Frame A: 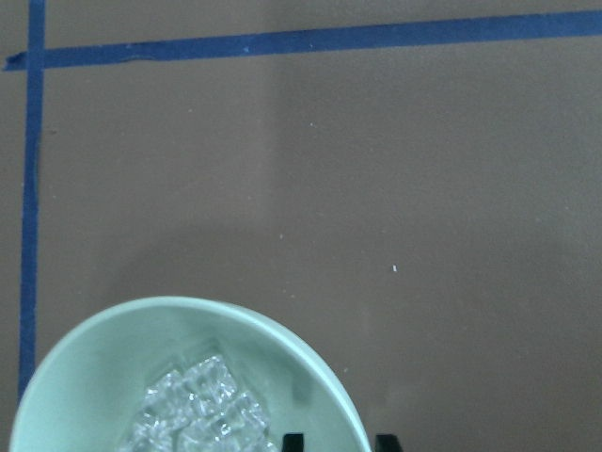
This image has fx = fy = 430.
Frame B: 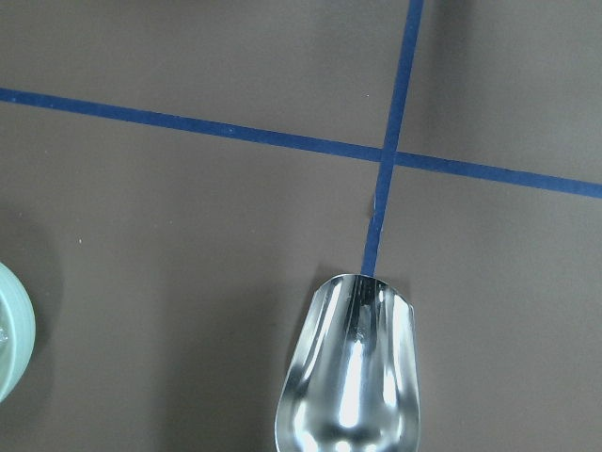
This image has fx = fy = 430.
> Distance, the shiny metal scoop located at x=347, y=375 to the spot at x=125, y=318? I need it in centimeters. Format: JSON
{"estimate_cm": 17.4}
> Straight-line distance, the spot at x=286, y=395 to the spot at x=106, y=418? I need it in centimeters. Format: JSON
{"estimate_cm": 15.0}
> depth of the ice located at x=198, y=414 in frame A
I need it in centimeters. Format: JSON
{"estimate_cm": 19.1}
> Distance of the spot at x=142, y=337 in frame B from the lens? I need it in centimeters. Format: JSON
{"estimate_cm": 33.4}
